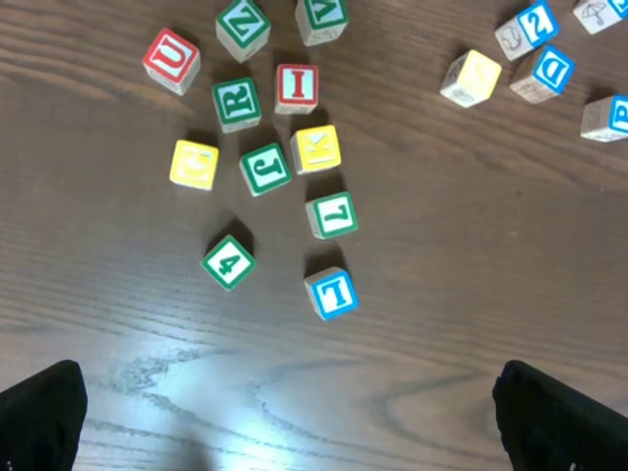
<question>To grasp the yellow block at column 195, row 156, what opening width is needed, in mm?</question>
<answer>31 mm.</answer>
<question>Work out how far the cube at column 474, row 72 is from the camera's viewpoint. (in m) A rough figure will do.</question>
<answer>0.33 m.</answer>
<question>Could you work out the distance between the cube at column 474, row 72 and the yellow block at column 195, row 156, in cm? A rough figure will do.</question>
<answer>23 cm.</answer>
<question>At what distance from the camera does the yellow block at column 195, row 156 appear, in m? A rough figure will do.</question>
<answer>0.31 m.</answer>
